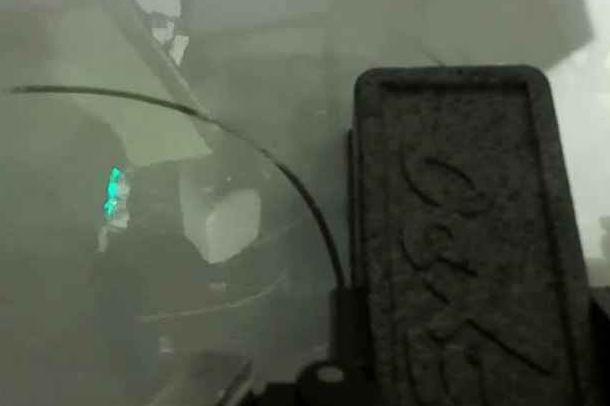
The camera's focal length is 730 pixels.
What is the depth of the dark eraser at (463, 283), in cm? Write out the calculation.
Real size ≈ 4.9 cm
Edges: (365, 302), (584, 261)
Size in pixels = √((584 - 365)² + (302 - 261)²) = 223 px
Depth = focal length × real size / size in pixels = 730 × 4.9 / 223 = 16.0 cm
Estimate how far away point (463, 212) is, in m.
0.166
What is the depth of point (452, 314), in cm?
15.4
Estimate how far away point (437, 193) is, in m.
0.168
